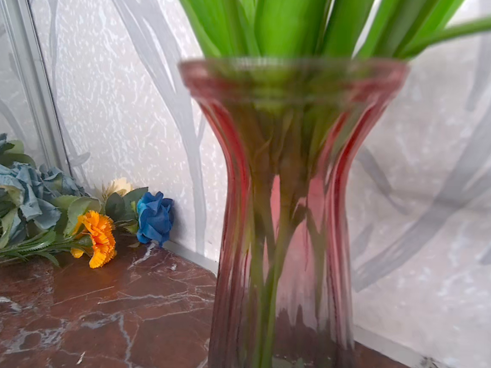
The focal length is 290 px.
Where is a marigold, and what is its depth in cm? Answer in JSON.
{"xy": [96, 223], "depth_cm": 37.3}
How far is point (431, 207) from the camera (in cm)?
24.8
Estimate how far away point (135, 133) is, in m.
0.45
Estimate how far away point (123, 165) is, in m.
0.49
